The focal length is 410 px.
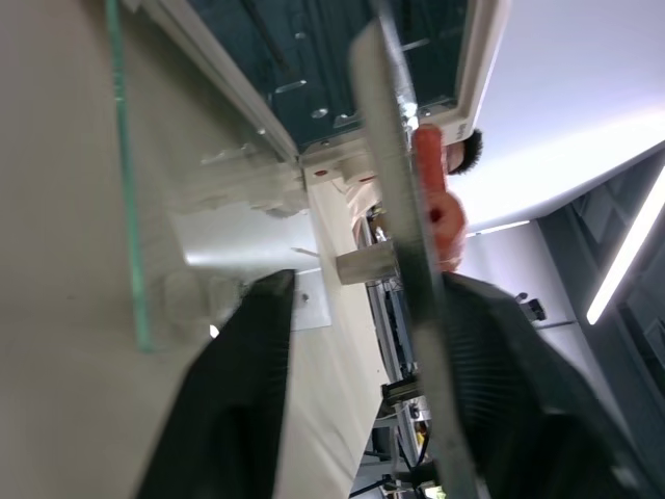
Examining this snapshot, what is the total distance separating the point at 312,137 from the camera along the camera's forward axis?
406mm

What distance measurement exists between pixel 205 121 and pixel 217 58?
0.040 metres

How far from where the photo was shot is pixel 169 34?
0.763ft

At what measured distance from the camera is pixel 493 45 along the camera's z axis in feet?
1.007

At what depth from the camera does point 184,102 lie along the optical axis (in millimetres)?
244

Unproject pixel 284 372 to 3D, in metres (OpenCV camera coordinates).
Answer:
(-0.009, 0.022, 0.075)

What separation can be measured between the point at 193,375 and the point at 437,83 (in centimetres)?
36.0

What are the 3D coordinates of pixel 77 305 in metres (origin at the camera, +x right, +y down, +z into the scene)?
(-0.092, 0.019, 0.145)

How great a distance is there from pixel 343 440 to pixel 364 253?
25.2 centimetres

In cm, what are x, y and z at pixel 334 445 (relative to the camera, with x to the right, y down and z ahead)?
(0.1, 18.1, 37.9)

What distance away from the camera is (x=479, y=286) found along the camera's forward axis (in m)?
0.080

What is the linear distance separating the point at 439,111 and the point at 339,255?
0.870 ft

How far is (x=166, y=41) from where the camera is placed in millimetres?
238

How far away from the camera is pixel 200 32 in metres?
0.236

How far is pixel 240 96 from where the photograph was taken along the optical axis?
0.292m

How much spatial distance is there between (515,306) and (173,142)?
0.206 meters

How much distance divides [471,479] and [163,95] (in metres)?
0.231

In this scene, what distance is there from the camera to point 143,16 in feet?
0.716
